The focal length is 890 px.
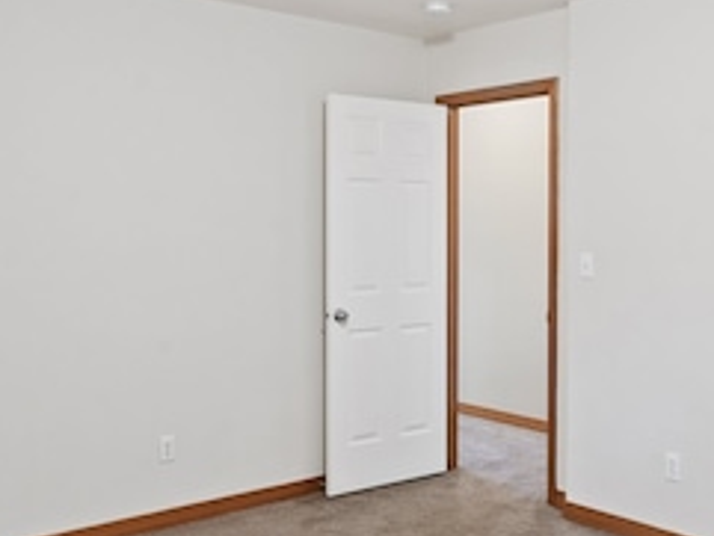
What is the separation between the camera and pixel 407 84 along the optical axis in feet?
16.4

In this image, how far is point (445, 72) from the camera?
16.3 feet

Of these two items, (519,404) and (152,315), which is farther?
(519,404)

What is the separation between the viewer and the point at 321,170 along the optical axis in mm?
4645

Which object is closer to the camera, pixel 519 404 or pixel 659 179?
pixel 659 179

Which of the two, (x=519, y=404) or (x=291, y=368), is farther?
(x=519, y=404)

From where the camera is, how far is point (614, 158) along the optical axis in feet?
12.9

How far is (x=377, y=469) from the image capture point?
4.72 metres

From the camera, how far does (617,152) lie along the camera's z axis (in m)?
3.92

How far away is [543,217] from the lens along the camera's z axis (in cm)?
598

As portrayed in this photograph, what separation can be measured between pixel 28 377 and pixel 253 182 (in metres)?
1.36

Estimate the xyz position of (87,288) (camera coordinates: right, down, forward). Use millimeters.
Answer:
(-1145, 84, 3955)

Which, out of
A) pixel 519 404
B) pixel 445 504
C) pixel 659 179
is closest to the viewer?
pixel 659 179

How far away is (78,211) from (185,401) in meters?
1.00

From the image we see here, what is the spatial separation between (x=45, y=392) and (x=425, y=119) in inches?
92.2

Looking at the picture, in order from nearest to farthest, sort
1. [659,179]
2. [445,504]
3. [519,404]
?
[659,179], [445,504], [519,404]

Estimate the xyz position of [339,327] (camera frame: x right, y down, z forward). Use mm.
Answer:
(-74, 299, 4586)

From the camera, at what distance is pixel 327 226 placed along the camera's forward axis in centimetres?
458

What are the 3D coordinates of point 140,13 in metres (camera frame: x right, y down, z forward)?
(-0.95, -1.15, 4.05)

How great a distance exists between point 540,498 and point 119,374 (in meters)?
2.15

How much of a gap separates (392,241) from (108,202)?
4.92 feet

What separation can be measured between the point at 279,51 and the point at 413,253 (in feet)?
4.18

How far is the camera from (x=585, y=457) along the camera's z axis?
412 cm
